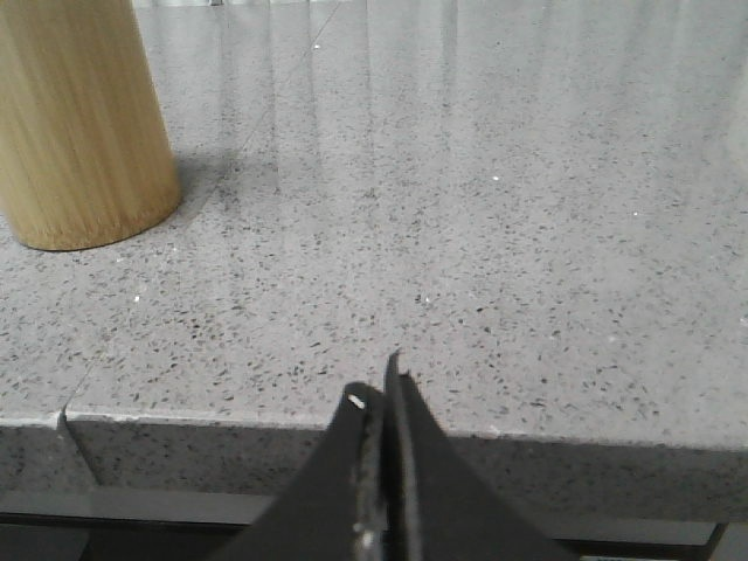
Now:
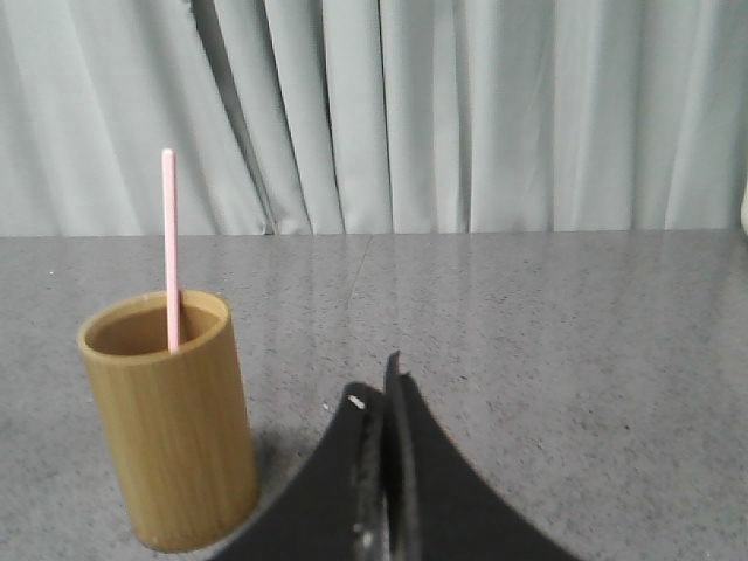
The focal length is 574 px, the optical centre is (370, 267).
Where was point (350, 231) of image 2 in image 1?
[314, 1]
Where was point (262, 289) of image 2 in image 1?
[205, 45]
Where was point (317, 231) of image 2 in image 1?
[275, 2]
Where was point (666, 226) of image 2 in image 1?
out of view
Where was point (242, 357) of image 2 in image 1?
[175, 97]
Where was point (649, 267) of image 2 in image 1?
[668, 16]
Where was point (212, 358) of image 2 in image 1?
out of view
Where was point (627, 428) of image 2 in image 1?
[644, 137]
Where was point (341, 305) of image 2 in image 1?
[300, 56]
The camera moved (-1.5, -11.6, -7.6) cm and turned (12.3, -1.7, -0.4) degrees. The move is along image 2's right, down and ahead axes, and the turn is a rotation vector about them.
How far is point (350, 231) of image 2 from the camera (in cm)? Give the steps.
In image 1: (314, 1)
Lens distortion: small
With the camera's turn undone = (314, 1) rotated by (-12.3, 1.7, 0.4) degrees = (336, 139)
Parallax in y = 139 - 231 = -92 px
Pixels from centre = 139 - 267 = -128 px
Depth = (focal length * move down - pixels from centre * move ahead) / parallax = (574 * (-11.6) - (-128) * (-7.6)) / (-92) = (-6658.4 - 972.8) / (-92) = -7631.2 / (-92) = 82.9 cm
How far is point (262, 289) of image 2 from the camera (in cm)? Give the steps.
In image 1: (205, 45)
Lens distortion: small
With the camera's turn undone = (205, 45) rotated by (-12.3, 1.7, 0.4) degrees = (233, 178)
Parallax in y = 178 - 289 = -111 px
Pixels from centre = 178 - 267 = -89 px
Depth = (focal length * move down - pixels from centre * move ahead) / parallax = (574 * (-11.6) - (-89) * (-7.6)) / (-111) = (-6658.4 - 676.4) / (-111) = -7334.8 / (-111) = 66.1 cm
